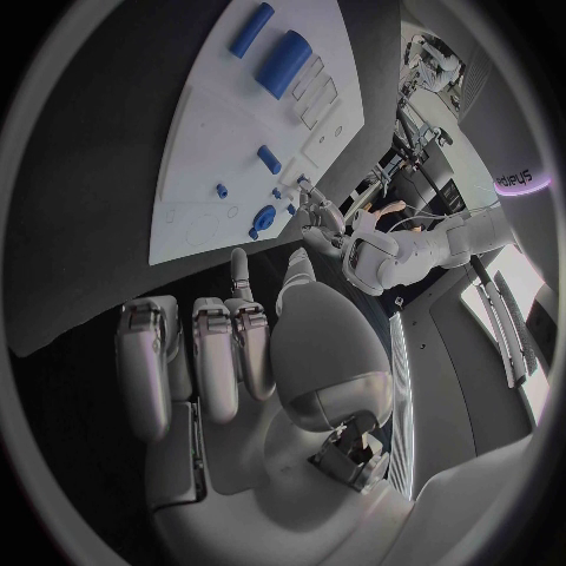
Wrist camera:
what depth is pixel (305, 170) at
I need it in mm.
317 millimeters
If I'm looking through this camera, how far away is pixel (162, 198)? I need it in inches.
5.6 inches
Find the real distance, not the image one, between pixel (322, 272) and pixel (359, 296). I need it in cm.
86.1 centimeters
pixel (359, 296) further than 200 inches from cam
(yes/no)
no
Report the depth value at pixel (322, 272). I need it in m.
1.585 meters
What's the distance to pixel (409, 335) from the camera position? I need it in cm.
206.0 centimeters
